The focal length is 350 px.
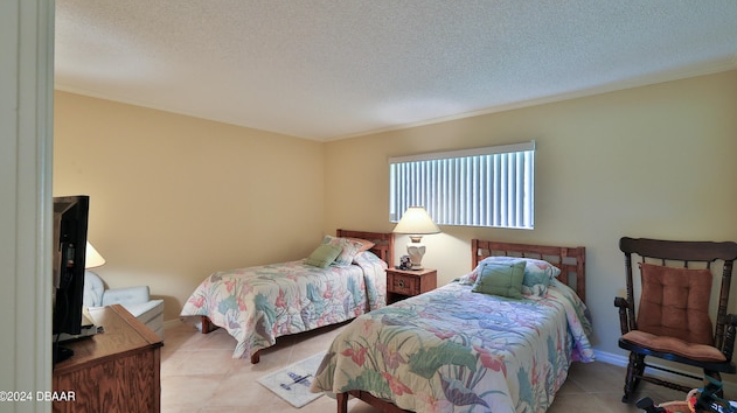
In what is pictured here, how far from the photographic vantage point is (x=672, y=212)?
2.76m

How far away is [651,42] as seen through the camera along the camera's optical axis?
221cm

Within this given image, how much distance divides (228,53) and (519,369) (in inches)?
104

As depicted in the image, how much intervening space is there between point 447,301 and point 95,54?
122 inches

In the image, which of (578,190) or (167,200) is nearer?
(578,190)

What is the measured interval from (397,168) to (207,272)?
8.65 ft

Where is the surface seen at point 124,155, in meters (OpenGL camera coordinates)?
(-2.45, 0.51, -3.52)

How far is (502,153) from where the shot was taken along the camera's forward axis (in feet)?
11.8

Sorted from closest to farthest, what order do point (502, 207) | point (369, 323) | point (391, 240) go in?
point (369, 323), point (502, 207), point (391, 240)

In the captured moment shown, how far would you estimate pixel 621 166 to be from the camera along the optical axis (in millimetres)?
2965

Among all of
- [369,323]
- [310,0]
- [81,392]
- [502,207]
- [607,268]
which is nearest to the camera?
[81,392]

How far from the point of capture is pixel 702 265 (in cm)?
265

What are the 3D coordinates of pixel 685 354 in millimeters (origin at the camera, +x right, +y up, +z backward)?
(1984, -926, -2179)

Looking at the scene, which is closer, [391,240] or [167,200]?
[167,200]

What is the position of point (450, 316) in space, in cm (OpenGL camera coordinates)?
(56, -75, -237)

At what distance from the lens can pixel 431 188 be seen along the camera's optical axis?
4203mm

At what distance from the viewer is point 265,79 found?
289cm

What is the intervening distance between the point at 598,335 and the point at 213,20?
151 inches

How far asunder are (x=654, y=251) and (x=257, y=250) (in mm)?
4156

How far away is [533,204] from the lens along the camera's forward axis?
3437 millimetres

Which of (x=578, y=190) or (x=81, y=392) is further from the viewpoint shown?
(x=578, y=190)

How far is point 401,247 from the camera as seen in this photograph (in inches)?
175

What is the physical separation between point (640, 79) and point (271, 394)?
379 centimetres
